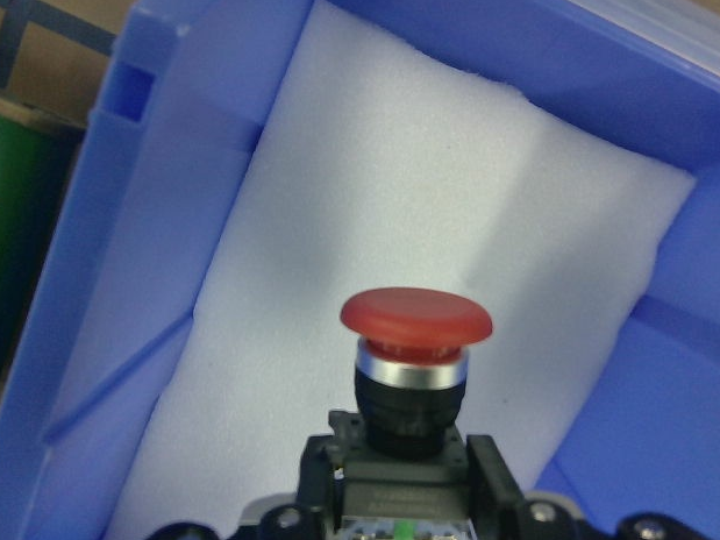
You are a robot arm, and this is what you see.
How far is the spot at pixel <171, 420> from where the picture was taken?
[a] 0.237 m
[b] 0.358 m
[a] 0.237 m
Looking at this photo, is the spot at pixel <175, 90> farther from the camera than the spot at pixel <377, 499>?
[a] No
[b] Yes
[a] No
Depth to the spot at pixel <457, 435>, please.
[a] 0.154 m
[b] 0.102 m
[a] 0.154 m
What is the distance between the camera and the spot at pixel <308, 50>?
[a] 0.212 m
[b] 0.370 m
[a] 0.212 m
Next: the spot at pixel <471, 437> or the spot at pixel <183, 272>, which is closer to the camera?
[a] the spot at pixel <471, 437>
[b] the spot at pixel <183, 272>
[a] the spot at pixel <471, 437>
